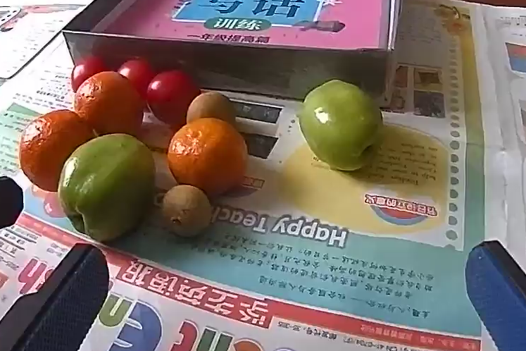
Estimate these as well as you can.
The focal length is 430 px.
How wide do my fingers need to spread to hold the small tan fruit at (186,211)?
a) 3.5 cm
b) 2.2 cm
b) 2.2 cm
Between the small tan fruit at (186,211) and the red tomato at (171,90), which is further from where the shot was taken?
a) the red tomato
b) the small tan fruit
a) the red tomato
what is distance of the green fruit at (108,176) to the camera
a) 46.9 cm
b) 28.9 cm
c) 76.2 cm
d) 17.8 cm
d) 17.8 cm
